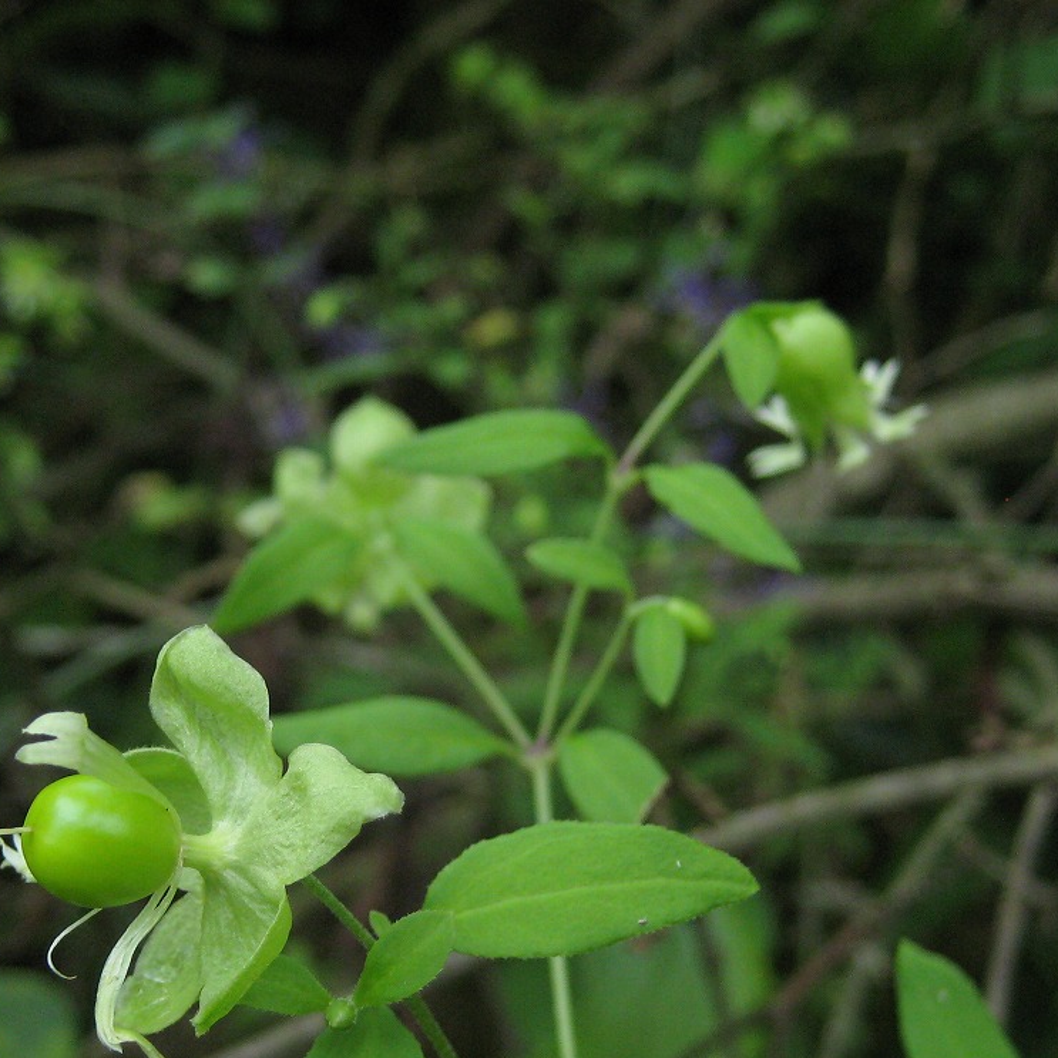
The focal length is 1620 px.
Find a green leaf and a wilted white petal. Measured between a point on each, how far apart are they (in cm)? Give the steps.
Green leaf: at (581, 889), depth ≈ 8.7 cm
Wilted white petal: at (118, 980), depth ≈ 8.7 cm
Gap in the image plane ≈ 2.5 cm
Depth gap = 8.7 - 8.7 = 0.0 cm
Straight-line distance = sqrt(gap in the image plane^2 + depth gap^2) = sqrt(2.5^2 + 0.0^2) = 2.5 cm
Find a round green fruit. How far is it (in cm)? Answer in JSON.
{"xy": [100, 843], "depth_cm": 8.5}
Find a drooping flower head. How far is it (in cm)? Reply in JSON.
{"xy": [217, 839], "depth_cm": 9.1}
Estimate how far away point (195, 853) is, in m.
0.090
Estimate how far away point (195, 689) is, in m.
0.089
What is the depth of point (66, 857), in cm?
8.4
